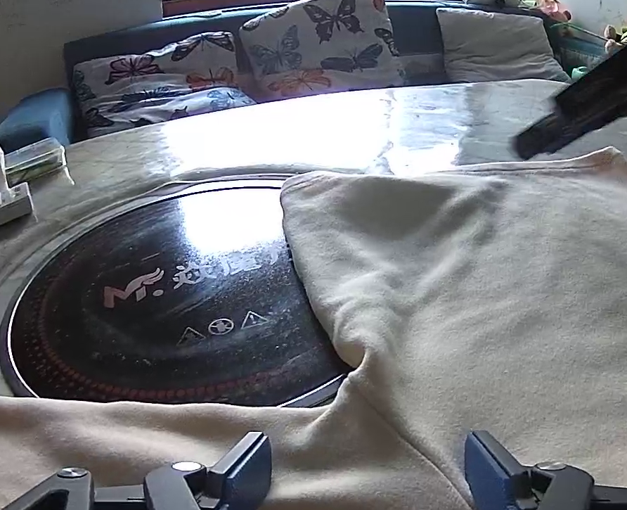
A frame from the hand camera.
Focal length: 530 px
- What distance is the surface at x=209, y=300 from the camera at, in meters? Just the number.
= 0.26
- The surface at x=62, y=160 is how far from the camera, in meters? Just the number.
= 0.47
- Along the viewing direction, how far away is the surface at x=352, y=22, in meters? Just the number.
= 1.94
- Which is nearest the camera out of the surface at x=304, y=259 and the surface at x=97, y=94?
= surface at x=304, y=259
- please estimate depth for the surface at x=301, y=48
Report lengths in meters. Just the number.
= 1.91
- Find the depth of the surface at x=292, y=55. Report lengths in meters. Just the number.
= 1.91
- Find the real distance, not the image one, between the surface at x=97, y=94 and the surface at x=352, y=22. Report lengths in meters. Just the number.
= 1.00
